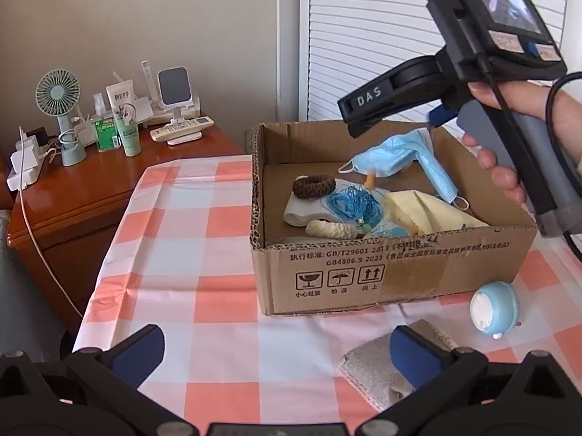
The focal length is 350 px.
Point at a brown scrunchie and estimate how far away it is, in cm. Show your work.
Location: (314, 187)
Edges: (292, 187), (335, 187)
Apparent size = 335 - 292 = 43 px
Actual size ≈ 4.7 cm
Distance = focal length · actual size / apparent size = 350 · 4.7 / 43 = 38.3 cm
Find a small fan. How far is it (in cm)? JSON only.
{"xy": [58, 107], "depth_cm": 58.6}
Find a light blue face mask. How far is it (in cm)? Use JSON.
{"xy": [394, 156], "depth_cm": 38.3}
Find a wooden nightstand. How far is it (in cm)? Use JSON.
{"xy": [93, 184], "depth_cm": 58.0}
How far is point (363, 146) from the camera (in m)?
0.456
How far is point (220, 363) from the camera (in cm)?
26.1
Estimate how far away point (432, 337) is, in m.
0.255
